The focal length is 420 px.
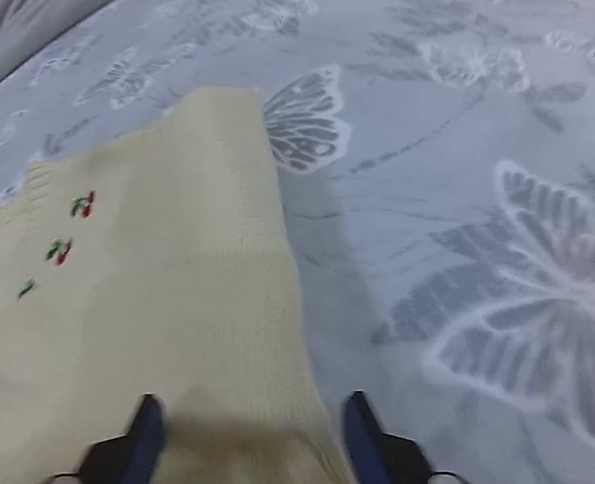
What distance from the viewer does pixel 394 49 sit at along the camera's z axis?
0.957 ft

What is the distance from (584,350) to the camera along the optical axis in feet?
0.47

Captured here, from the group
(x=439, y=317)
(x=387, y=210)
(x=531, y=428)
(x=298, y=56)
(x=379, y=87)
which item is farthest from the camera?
(x=298, y=56)

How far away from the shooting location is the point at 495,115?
0.749 feet

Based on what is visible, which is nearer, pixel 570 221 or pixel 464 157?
pixel 570 221

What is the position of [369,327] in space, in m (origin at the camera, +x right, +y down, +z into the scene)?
(0.032, 0.036, 0.176)

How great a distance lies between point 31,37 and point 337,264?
800 mm

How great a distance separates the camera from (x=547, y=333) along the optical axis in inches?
5.99

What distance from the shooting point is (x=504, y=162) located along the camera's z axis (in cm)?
20.7

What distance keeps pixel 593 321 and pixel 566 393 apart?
3.6 centimetres

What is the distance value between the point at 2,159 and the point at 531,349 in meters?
0.53

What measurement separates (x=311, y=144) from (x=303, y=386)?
6.09 inches

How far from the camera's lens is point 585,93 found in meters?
0.22

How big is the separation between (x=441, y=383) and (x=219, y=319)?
3.69 inches

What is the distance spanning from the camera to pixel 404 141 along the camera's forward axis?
233 mm

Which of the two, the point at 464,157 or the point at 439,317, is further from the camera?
the point at 464,157

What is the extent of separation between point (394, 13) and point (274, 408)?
0.34 meters

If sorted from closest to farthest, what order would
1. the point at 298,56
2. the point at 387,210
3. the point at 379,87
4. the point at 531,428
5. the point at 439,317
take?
the point at 531,428 → the point at 439,317 → the point at 387,210 → the point at 379,87 → the point at 298,56

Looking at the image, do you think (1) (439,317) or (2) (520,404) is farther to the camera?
(1) (439,317)

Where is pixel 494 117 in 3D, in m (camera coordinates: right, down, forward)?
(0.119, -0.078, 0.227)

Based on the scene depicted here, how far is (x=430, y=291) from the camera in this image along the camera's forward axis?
17.8 centimetres

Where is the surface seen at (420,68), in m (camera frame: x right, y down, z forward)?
(0.089, -0.125, 0.271)

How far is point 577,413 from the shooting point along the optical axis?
0.13 metres
